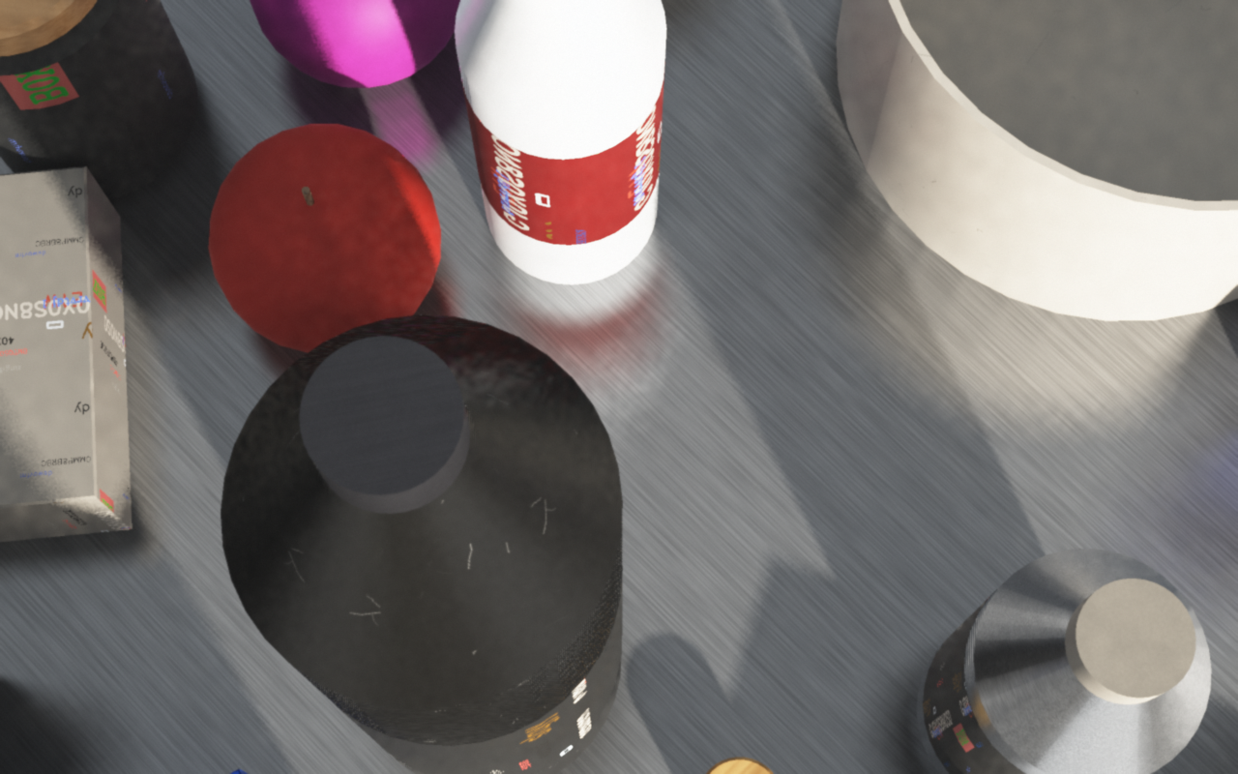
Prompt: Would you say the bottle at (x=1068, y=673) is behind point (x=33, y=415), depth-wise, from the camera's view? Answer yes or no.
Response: no

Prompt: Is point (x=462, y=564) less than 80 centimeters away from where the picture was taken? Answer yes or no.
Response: yes

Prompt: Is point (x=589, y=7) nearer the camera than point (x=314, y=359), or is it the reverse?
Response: point (x=314, y=359)

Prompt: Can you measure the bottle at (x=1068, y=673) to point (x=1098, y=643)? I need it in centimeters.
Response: 2.1 centimeters

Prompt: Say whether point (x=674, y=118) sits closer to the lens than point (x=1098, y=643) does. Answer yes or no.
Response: no

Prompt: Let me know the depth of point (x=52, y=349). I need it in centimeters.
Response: 65.2 centimeters

